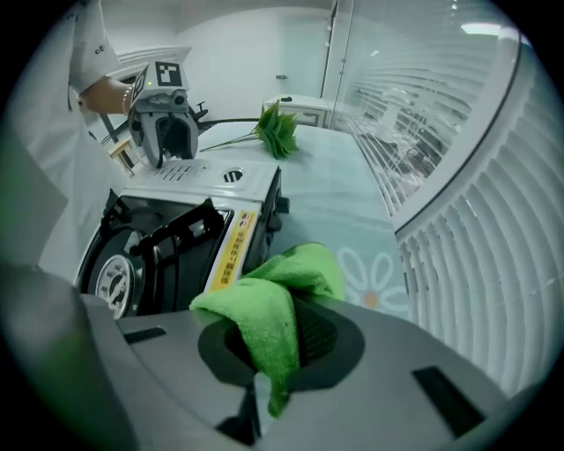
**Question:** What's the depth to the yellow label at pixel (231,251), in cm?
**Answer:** around 9.8 cm

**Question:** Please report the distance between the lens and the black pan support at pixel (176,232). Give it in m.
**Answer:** around 0.089 m

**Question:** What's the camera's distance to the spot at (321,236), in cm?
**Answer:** around 20.1 cm

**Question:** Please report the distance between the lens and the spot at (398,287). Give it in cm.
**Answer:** around 15.7 cm

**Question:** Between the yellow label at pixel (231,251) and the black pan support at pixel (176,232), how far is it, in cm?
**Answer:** around 4.8 cm

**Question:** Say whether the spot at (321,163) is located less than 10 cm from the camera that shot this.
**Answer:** no

